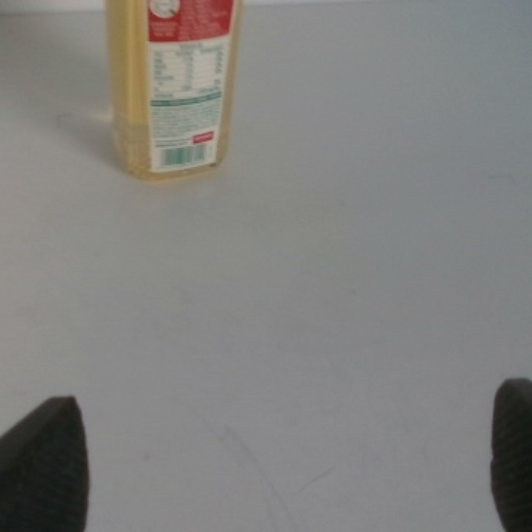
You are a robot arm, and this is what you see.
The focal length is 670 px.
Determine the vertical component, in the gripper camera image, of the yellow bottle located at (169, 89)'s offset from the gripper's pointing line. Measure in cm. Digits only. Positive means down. -3.5
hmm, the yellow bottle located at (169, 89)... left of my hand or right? left
